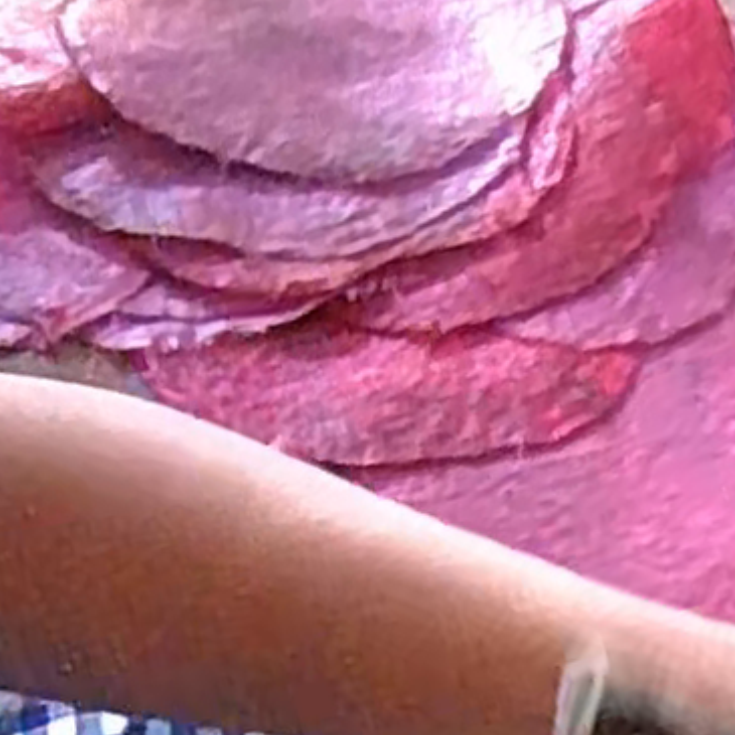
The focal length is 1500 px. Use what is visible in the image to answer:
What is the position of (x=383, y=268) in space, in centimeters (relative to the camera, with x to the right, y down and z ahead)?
(0.9, -6.3, 98.8)

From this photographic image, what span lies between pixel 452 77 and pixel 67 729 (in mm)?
703

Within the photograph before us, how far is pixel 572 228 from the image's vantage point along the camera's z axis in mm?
1020

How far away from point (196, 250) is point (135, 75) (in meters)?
0.146

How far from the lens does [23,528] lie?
1.098 feet

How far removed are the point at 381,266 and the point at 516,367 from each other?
11.0cm

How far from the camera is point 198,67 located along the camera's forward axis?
106.2cm

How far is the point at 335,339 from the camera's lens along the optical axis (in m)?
0.965

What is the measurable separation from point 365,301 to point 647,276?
0.185 metres

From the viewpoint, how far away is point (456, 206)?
1.021m

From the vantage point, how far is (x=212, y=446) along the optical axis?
34.0 centimetres

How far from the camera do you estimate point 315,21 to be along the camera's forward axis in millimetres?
1178

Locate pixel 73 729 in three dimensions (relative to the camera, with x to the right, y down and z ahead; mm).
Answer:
(-105, 129, 519)

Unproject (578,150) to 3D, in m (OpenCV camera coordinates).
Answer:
(0.141, -0.147, 1.067)

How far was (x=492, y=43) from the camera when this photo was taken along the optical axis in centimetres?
115.3

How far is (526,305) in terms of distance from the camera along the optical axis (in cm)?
98.0

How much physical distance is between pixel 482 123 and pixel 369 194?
11.2 centimetres
